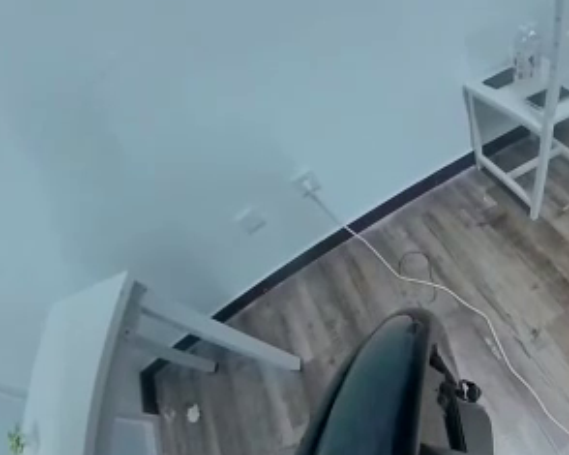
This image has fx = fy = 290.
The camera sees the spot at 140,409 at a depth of 1.49m.
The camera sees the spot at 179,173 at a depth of 1.03m.
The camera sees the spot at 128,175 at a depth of 0.99m.
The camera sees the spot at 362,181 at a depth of 1.20m.
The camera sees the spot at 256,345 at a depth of 0.95m.
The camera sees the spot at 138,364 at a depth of 1.64m.
